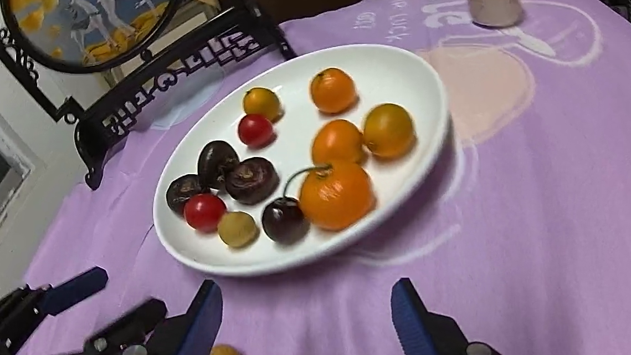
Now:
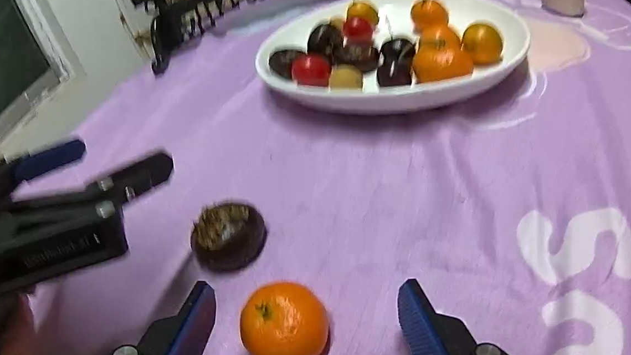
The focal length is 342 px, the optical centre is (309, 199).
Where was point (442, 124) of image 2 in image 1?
[340, 276]
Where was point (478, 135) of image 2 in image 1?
[384, 276]
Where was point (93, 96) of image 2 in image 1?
[57, 186]
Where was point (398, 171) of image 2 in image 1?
[295, 345]
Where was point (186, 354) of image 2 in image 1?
on the gripper
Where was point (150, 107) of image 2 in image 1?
[88, 238]
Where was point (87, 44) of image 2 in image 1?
[39, 136]
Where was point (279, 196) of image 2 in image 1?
out of view
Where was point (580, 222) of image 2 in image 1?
out of view
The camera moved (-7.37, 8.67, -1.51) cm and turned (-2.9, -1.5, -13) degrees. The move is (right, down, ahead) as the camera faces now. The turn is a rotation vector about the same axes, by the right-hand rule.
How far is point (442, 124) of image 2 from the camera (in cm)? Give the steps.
Match in image 1: (340, 276)
Lens distortion: too large to triangulate
Estimated depth ≈ 21.3 cm
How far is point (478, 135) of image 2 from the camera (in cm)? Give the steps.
Match in image 1: (384, 276)
Lens distortion: too large to triangulate
Estimated depth ≈ 20.1 cm
